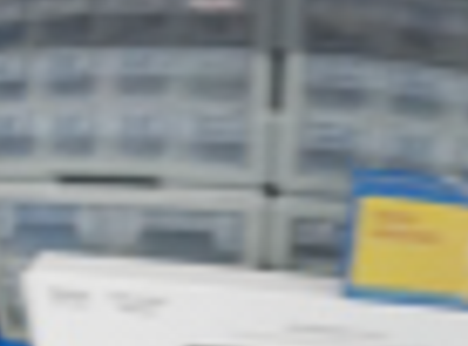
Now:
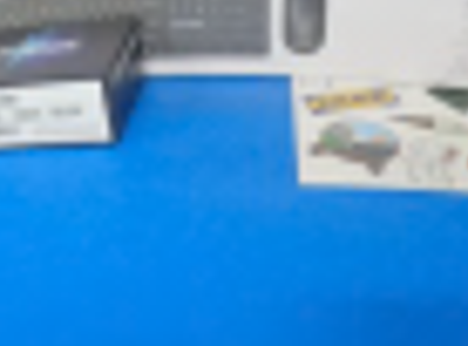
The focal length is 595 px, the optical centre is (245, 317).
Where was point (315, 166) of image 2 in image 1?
out of view
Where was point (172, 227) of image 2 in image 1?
out of view
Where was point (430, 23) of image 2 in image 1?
out of view
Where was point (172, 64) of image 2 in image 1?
out of view
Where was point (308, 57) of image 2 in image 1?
out of view
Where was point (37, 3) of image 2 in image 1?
out of view
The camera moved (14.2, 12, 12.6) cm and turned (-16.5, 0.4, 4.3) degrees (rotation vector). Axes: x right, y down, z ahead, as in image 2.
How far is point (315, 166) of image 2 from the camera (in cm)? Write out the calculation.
In image 1: out of view, so can't triangulate
Depth by eye ≈ 34.3 cm
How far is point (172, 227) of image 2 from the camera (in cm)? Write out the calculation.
In image 1: out of view, so can't triangulate
Depth by eye ≈ 31.1 cm
